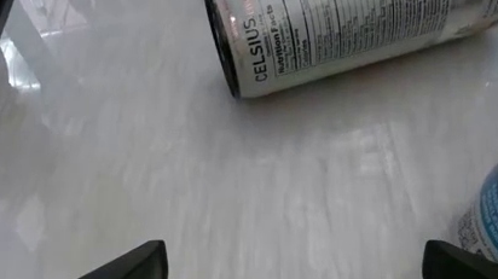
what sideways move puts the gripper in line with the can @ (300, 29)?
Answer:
right 0.7 cm
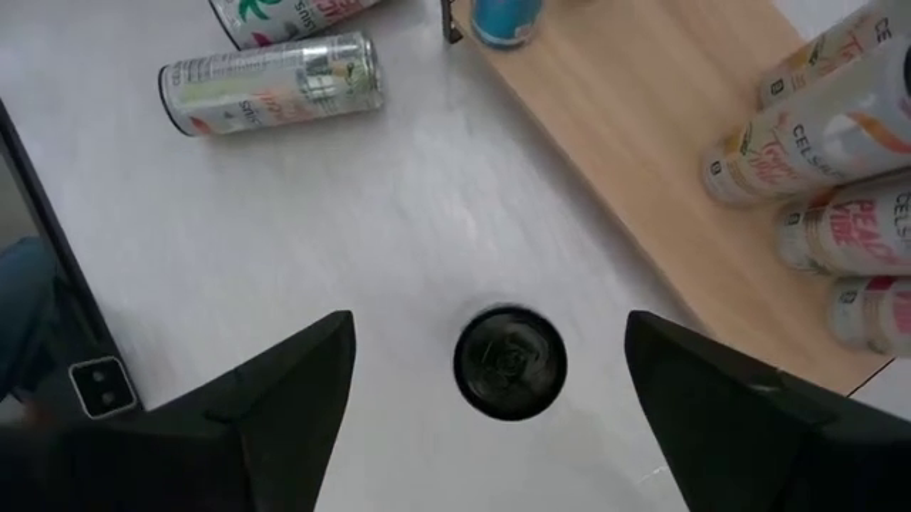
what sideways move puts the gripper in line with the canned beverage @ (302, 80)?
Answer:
left 12.1 cm
